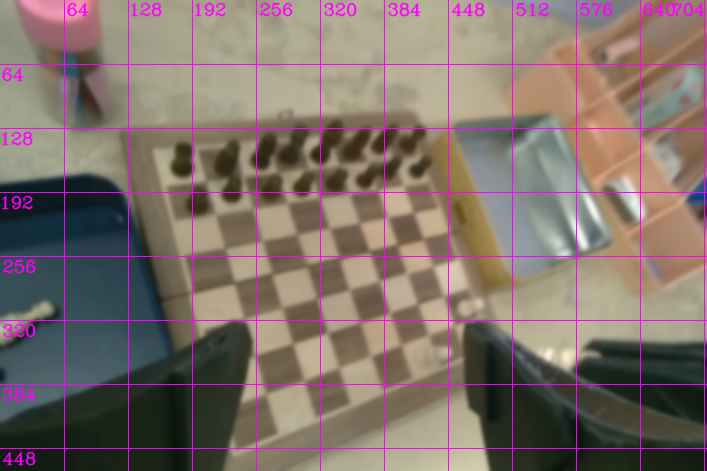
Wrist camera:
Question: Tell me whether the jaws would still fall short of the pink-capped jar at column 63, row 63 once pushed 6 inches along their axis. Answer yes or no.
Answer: Yes

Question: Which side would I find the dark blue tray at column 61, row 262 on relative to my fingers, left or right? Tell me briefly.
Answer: Confirmed: left.

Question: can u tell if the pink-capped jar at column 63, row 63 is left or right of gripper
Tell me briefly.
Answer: The answer is left.

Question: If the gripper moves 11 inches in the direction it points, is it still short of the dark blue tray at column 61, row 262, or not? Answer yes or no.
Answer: No

